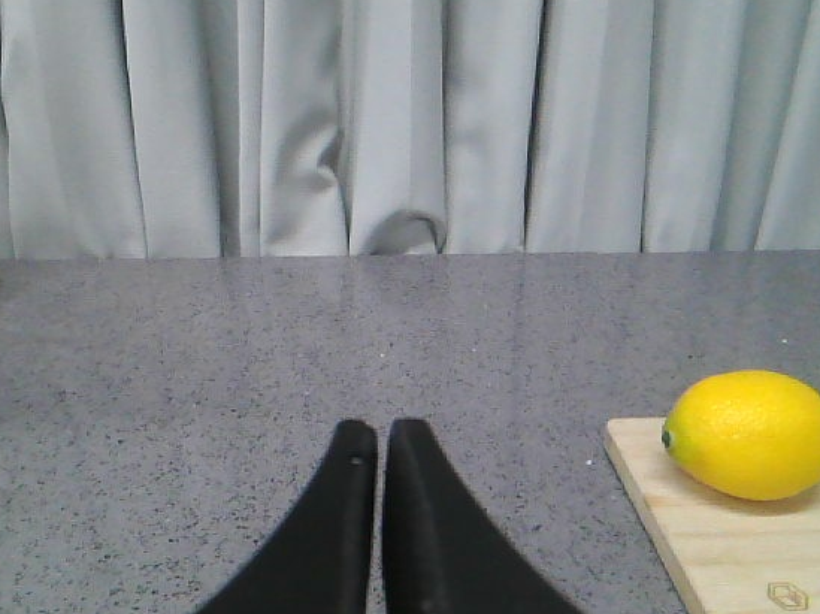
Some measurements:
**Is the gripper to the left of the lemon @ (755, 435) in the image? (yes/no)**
Yes

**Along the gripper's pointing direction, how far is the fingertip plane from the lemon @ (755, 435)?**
8 inches

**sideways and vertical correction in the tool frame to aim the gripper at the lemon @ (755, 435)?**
Right: 7 inches / down: 5 inches

